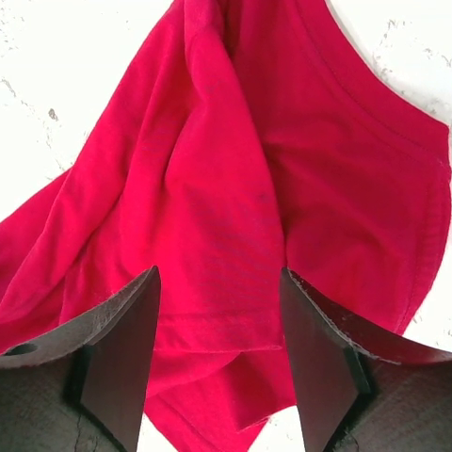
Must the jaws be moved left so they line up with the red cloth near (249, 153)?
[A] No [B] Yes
A
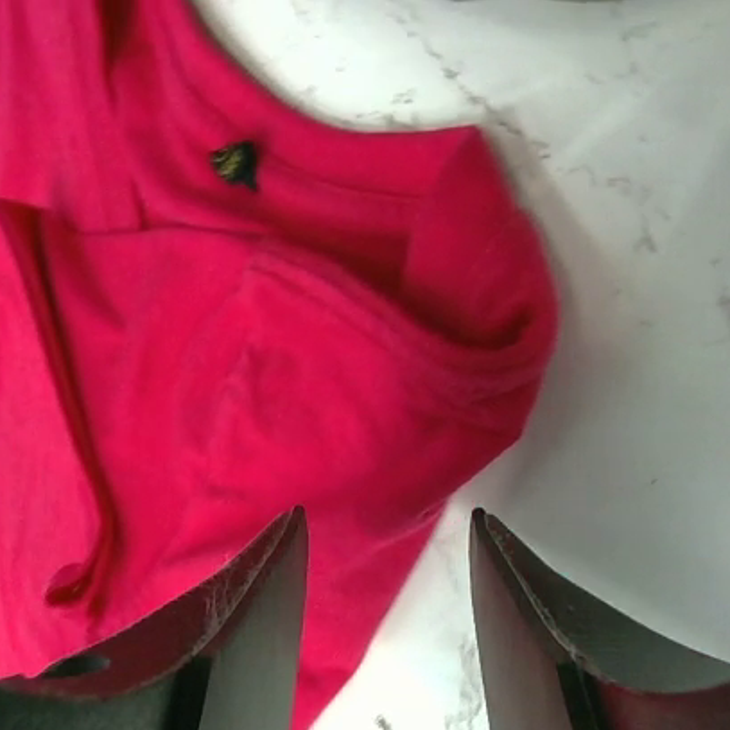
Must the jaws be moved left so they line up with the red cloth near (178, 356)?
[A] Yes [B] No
A
